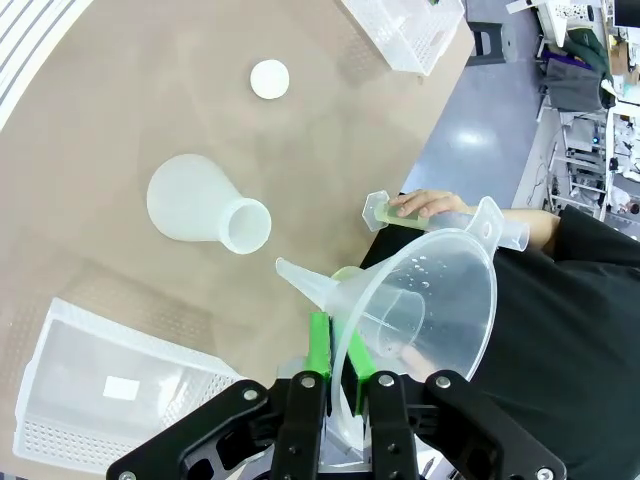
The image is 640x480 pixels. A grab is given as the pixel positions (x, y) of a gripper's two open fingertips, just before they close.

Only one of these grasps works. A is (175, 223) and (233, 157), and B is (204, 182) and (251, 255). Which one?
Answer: B

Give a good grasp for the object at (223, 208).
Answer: [[200, 248], [257, 188]]

